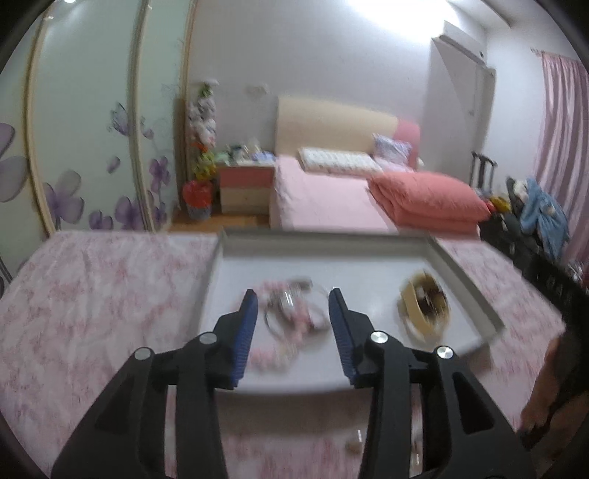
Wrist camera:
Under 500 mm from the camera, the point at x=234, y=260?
yes
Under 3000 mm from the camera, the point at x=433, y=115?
yes
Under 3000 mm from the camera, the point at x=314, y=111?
yes
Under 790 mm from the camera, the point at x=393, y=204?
no
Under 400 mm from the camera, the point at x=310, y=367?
yes
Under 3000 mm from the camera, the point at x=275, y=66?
yes
